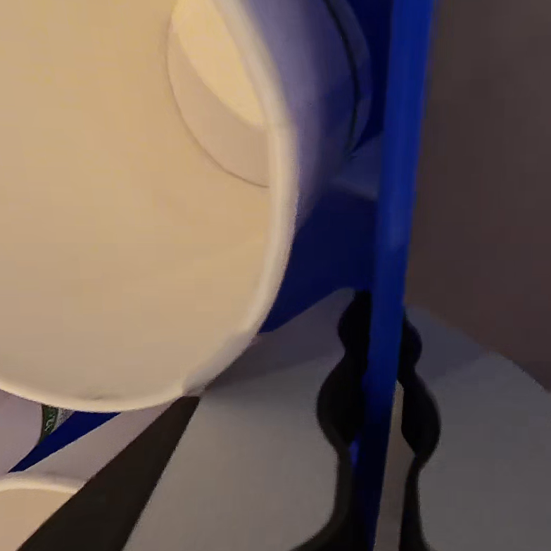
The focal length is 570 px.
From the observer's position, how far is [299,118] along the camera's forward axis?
7.7cm

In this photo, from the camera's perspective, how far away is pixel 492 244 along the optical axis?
0.730 feet

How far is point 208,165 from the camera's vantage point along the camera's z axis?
6.47 inches

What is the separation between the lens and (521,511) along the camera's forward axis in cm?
6.6

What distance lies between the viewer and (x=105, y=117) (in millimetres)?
146

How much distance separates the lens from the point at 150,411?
0.499 ft

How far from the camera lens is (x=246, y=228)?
14.2 cm
